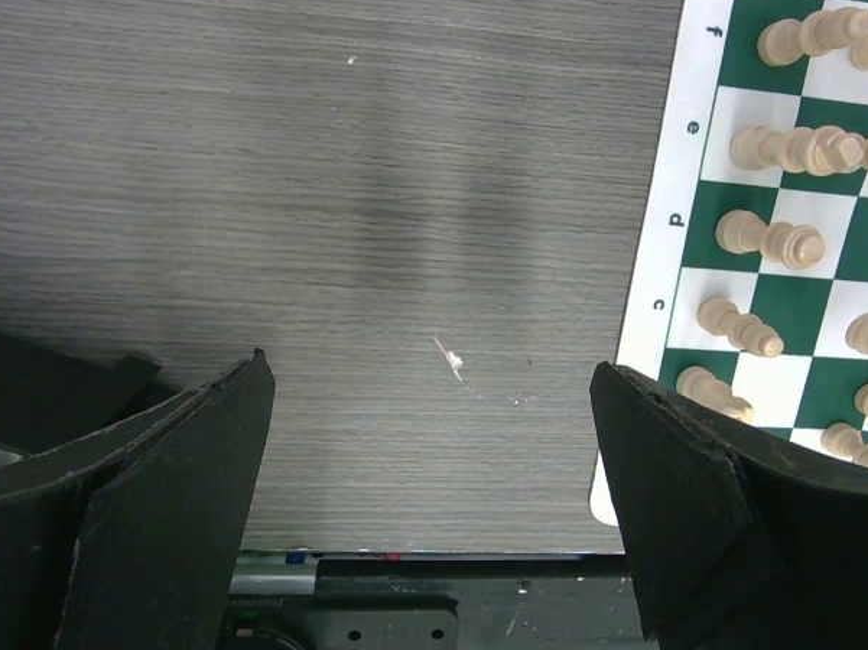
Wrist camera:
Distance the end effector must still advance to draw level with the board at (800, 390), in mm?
Around 57 mm to go.
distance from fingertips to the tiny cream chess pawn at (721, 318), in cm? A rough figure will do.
Around 15 cm, I'd say.
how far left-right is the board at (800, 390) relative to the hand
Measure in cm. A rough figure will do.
Around 17 cm to the right.
